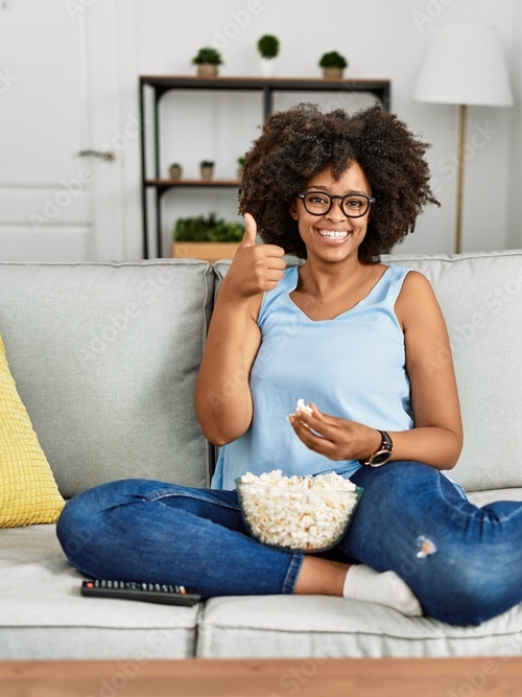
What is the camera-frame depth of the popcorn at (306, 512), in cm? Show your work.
Opposite edges: (235, 488), (362, 492)
Real size across the view ≈ 17.2 cm
Apparent size = √((362 - 235)² + (492 - 488)²) = 127 px
Focal length ≈ 890 px
Distance = focal length × real size / apparent size = 890 × 17.2 / 127 = 120.5 cm
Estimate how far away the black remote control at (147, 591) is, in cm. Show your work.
Opposite edges: (80, 587), (201, 597)
Real size across the view ≈ 16.6 cm
Apparent size = √((201 - 80)² + (597 - 587)²) = 121 px
Distance = focal length × real size / apparent size = 890 × 16.6 / 121 = 122.1 cm
